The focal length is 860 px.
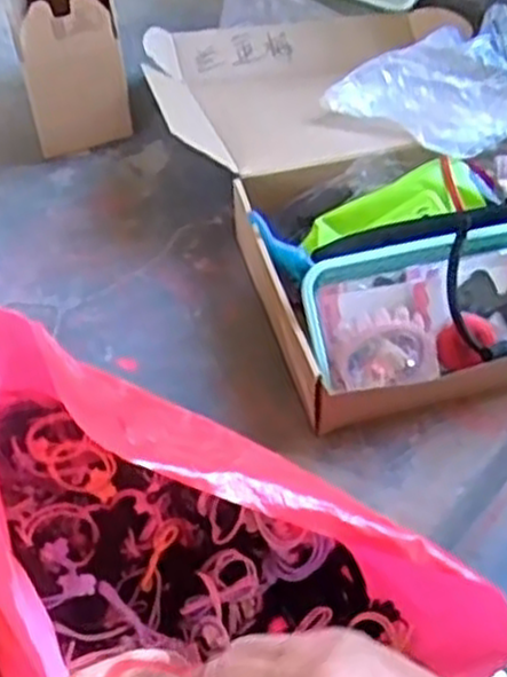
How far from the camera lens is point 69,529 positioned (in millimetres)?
601

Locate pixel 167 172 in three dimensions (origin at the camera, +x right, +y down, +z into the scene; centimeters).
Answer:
(-10.1, -19.4, 101.6)

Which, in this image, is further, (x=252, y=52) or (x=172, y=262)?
(x=252, y=52)

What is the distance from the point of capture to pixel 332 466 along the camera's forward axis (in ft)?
2.439

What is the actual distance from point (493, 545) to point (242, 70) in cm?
66.0

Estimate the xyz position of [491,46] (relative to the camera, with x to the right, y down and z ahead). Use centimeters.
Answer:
(25.5, -31.1, 93.2)

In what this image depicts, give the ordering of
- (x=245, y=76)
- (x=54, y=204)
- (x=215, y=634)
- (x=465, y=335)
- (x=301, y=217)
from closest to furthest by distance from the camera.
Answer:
1. (x=215, y=634)
2. (x=465, y=335)
3. (x=301, y=217)
4. (x=54, y=204)
5. (x=245, y=76)

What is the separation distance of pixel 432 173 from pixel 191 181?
11.48 inches

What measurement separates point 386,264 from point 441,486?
8.54 inches

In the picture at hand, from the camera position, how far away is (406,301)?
74.7 centimetres

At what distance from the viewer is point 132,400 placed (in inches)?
22.42

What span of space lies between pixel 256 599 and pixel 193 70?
74.9cm

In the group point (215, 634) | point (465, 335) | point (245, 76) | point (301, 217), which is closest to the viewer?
point (215, 634)

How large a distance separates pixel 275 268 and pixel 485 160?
0.283 meters

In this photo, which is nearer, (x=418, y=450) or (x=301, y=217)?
(x=418, y=450)

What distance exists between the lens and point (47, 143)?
3.255 feet

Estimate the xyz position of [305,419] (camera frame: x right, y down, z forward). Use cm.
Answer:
(4.7, 7.4, 77.6)

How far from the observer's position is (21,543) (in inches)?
22.17

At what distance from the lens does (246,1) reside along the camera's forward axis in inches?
46.63

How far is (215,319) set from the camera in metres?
0.858

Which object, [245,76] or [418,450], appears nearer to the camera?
[418,450]

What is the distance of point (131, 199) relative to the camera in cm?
97.0

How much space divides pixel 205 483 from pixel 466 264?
393 millimetres
